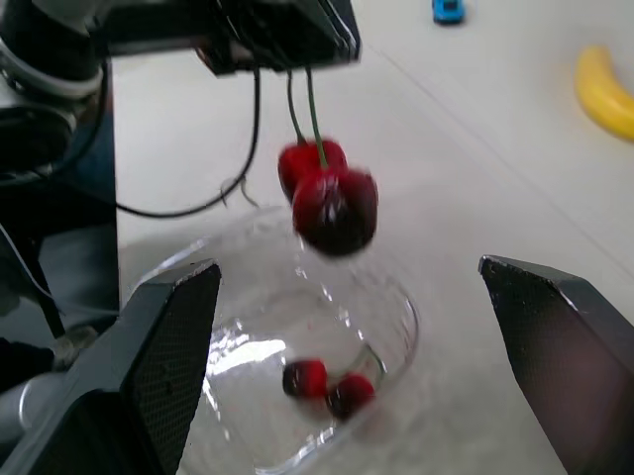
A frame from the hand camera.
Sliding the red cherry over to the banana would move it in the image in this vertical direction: up.
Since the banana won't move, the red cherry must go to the right in the image to meet it.
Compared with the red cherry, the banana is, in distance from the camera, farther.
